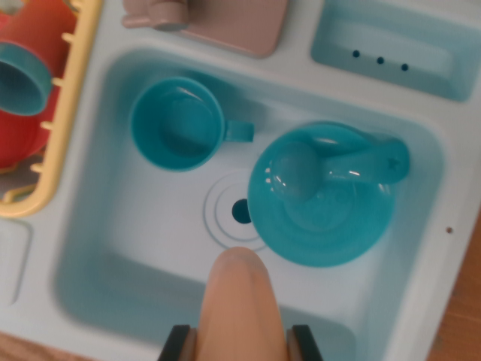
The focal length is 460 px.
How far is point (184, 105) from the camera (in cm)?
31.6
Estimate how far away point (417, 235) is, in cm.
27.4
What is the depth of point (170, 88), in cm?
29.1
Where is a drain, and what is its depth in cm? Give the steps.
Location: (229, 225)
Endpoints: (204, 219), (248, 210)
Apparent size = sqrt((248 - 204)**2 + (219 - 210)**2) = 45 px
Real size ~ 3.2 cm
Distance = focal length * real size / apparent size = 460 * 3.2 / 45 = 32.7 cm
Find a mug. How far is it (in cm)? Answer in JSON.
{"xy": [181, 128], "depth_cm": 32.2}
